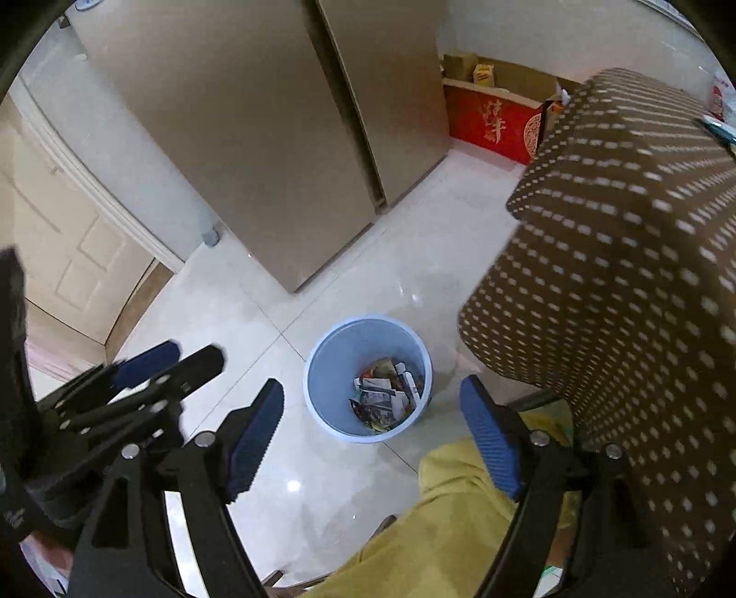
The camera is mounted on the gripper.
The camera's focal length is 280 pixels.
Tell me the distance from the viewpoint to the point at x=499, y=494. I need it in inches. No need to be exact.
It's roughly 8 inches from the lens.
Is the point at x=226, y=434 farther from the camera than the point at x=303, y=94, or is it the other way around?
I'd go with the point at x=303, y=94.
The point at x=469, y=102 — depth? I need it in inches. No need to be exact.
35 inches or so.
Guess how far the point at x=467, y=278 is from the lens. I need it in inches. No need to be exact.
The camera is 32 inches from the point at x=467, y=278.
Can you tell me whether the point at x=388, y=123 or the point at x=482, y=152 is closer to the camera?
That would be the point at x=388, y=123.
